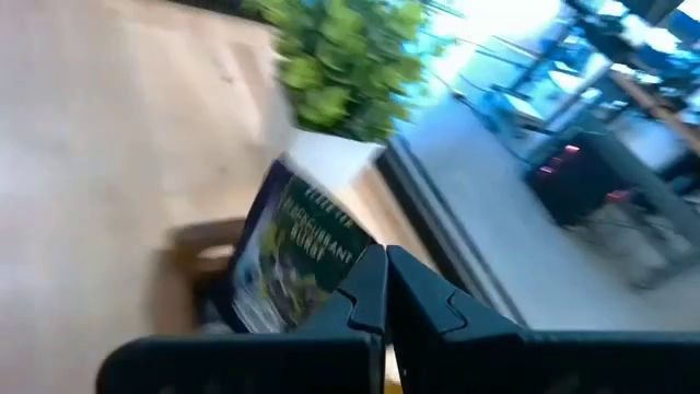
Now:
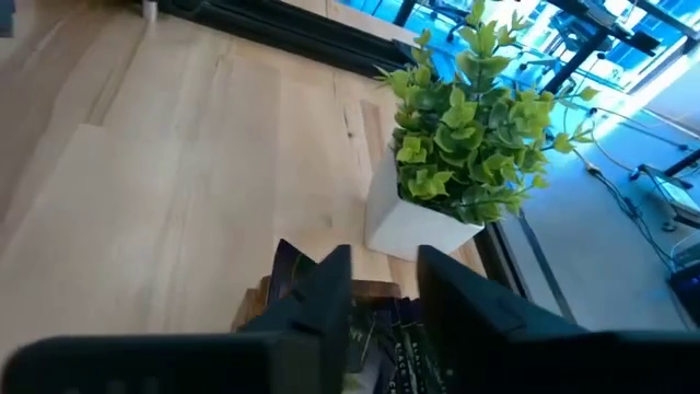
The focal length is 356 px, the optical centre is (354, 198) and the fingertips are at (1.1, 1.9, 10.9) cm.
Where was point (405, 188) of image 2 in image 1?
[303, 118]
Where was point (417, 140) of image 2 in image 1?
[303, 62]
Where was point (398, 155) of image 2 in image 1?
[289, 82]
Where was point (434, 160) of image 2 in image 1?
[326, 80]
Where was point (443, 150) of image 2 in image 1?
[332, 68]
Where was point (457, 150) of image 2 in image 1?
[345, 66]
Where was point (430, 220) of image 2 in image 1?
[331, 146]
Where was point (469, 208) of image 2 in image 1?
[364, 126]
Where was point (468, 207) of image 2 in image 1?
[363, 125]
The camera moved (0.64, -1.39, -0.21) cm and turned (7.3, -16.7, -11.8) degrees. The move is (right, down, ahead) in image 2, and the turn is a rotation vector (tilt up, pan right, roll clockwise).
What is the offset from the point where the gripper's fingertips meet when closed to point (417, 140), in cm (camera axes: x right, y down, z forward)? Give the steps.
In image 1: (303, 62)
Lens distortion: small
Without the rotation = (303, 62) rotated by (-7.3, 16.7, 11.8) degrees = (431, 114)
Disparity in y = 114 - 140 = -26 px
Pixels from centre = 114 - 198 = -84 px
Depth = (focal length × move down - pixels from centre × move ahead) / disparity = (356 × (-1.39) - (-84) × (-0.21)) / (-26) = (-494.84 - 17.64) / (-26) = -512.48 / (-26) = 19.7 cm
Right of the camera = (x - centre x) × depth / focal length = (417 - 354) × 19.7 / 356 = 3.5 cm
Down from the camera = (y - centre y) × depth / focal length = (140 - 198) × 19.7 / 356 = -3.2 cm
From the fingertips = (right, down, depth) - fingertips = (3.5, -3.2, 19.7) - (1.1, 1.9, 10.9) = (2.4, -5.1, 8.8) cm
If I closed now, would that point be between the fingertips? no
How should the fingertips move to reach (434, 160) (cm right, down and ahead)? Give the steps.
In image 1: (326, 80)
Lens distortion: small
Without the rotation = (326, 80) rotated by (-7.3, 16.7, 11.8) degrees = (450, 133)
Disparity in y = 133 - 160 = -27 px
Pixels from centre = 133 - 198 = -65 px
Depth = (focal length × move down - pixels from centre × move ahead) / disparity = (356 × (-1.39) - (-65) × (-0.21)) / (-27) = (-494.84 - 13.65) / (-27) = -508.49 / (-27) = 18.8 cm
Right of the camera = (x - centre x) × depth / focal length = (434 - 354) × 18.8 / 356 = 4.2 cm
Down from the camera = (y - centre y) × depth / focal length = (160 - 198) × 18.8 / 356 = -2.0 cm
From the fingertips = (right, down, depth) - fingertips = (4.2, -2.0, 18.8) - (1.1, 1.9, 10.9) = (3.1, -3.9, 7.9) cm
If I closed now, would that point be between the fingertips? no
